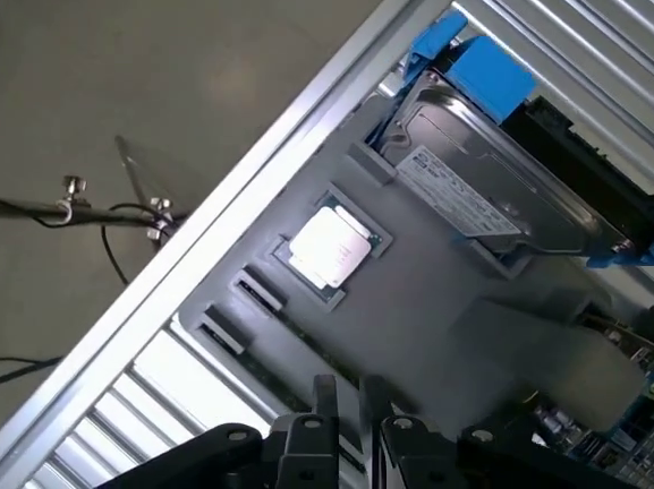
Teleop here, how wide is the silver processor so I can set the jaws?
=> Around 1.7 inches
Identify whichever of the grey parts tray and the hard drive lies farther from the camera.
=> The grey parts tray
